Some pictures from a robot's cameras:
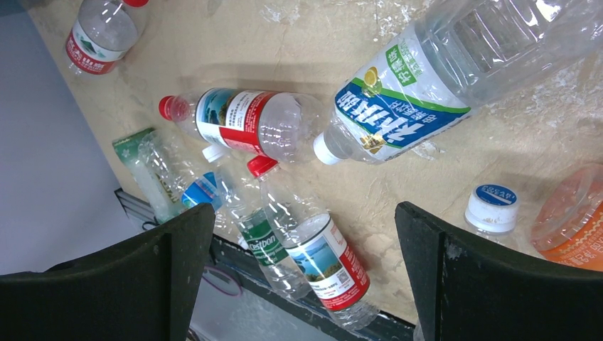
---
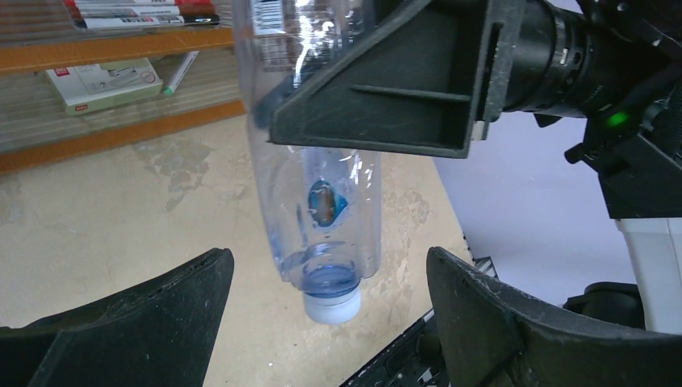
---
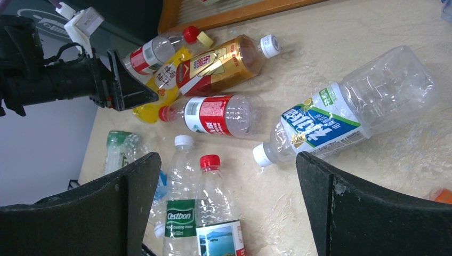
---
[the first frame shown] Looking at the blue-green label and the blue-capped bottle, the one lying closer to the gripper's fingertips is the blue-green label.
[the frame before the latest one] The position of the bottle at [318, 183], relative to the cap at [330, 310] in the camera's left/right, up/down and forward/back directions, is 0.1 in to the left, 2.5 in up and 1.0 in back.
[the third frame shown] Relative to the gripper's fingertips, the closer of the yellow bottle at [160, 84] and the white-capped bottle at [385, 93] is the white-capped bottle.
